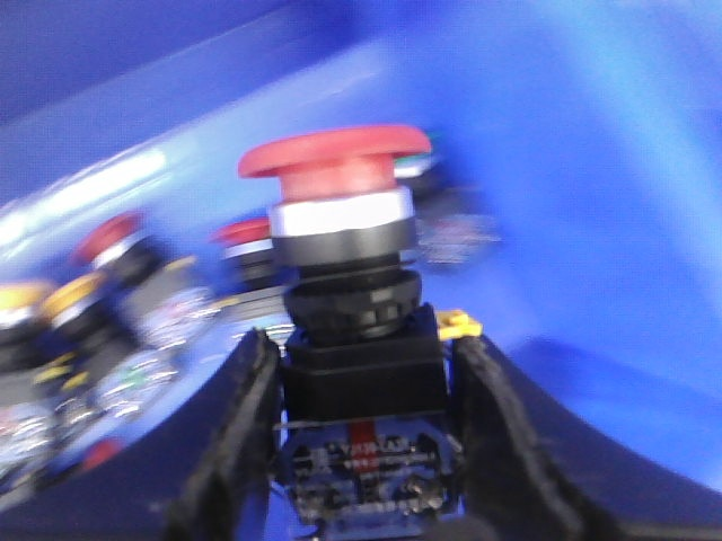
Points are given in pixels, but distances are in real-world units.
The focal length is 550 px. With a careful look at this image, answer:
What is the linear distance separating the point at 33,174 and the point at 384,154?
0.945 feet

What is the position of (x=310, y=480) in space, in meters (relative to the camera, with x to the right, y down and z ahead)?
(-0.010, 0.044, 0.105)

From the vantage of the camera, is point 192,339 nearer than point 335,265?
No

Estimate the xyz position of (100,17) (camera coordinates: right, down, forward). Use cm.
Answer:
(-13.2, -11.6, 28.3)

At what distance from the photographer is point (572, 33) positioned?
0.188 meters

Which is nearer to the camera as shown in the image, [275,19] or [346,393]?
[346,393]

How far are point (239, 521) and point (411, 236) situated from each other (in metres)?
0.058

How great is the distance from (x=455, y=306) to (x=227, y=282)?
5.23 inches

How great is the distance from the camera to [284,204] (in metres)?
0.104

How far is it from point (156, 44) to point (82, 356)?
0.588ft

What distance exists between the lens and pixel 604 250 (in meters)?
0.235

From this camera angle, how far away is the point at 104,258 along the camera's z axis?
0.288m

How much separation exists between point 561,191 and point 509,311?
109 millimetres

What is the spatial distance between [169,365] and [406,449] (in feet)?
0.698

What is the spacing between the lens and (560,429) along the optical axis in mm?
78

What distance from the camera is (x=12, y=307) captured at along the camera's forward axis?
254mm

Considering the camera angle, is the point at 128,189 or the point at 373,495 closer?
the point at 373,495

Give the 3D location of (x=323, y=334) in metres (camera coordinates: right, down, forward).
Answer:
(-0.007, 0.017, 0.106)

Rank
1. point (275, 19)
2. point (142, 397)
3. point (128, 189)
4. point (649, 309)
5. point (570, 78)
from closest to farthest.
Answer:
point (570, 78)
point (649, 309)
point (142, 397)
point (128, 189)
point (275, 19)

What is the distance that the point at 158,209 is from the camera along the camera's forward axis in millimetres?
322

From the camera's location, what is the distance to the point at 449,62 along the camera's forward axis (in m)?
0.274

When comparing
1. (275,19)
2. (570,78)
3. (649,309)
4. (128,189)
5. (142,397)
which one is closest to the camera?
(570,78)

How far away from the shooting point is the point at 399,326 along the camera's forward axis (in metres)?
0.108
